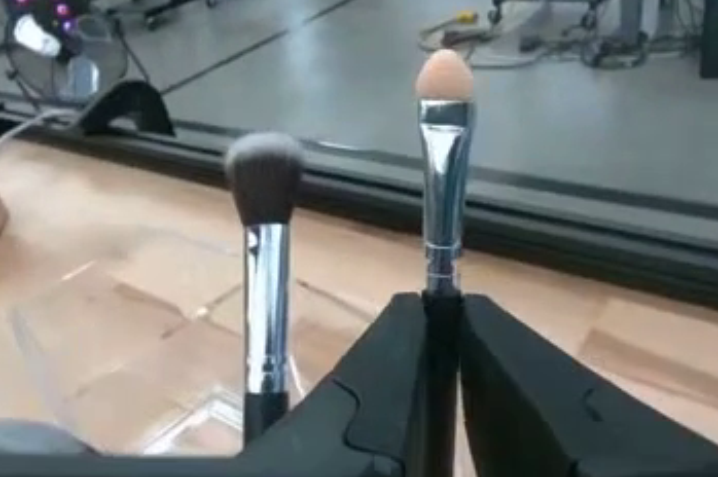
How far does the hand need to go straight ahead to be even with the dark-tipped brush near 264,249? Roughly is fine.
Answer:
The dark-tipped brush near 264,249 is 67 mm ahead.
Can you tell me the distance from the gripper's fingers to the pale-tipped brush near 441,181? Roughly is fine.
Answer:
The pale-tipped brush near 441,181 is 22 mm away.
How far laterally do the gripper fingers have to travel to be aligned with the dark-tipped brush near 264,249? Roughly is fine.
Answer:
40 mm to the left, approximately.
